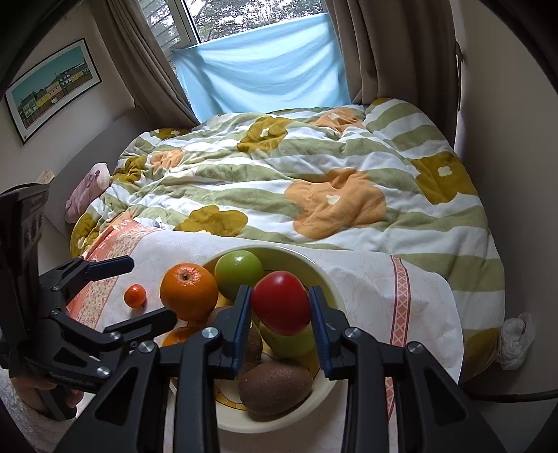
In this image, the depth of point 345,219 is roughly 50.0cm.
Looking at point 144,115 and point 99,182, what sits nearer the lens is point 99,182.
As the crow flies, point 345,219 to point 345,236 is 4.3cm.
Along the camera's viewing axis, point 154,116 is 125.2cm out.
Of the two, point 345,236 and point 303,153, the farther is point 303,153.
The depth of point 333,125 is 78.1cm.
The direct distance between point 154,116 and point 99,182 works out to 76.1cm.
Going straight from point 303,153 to point 144,115 covers 145.9cm.
